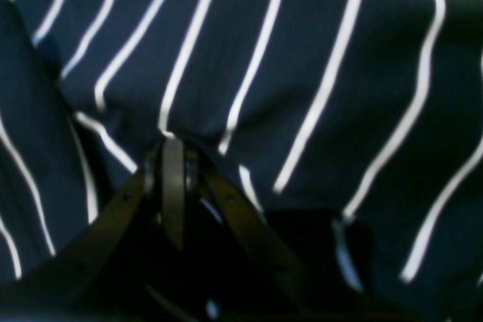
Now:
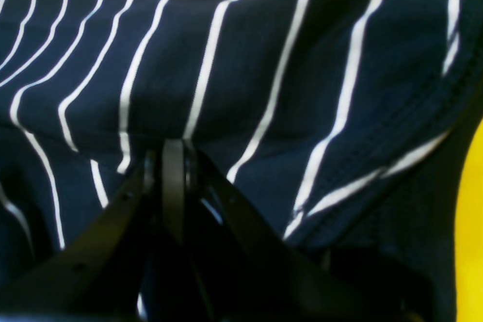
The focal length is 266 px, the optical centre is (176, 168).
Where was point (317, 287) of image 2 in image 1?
on the gripper
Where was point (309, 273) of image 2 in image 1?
on the gripper
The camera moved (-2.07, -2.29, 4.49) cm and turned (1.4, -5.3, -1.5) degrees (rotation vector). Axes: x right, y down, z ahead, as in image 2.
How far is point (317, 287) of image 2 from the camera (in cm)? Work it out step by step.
Match in image 1: it moves with the camera, so can't triangulate
Depth ~ 4.8 cm
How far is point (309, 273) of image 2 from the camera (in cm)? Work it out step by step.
Match in image 1: it moves with the camera, so can't triangulate
Depth ~ 5.2 cm
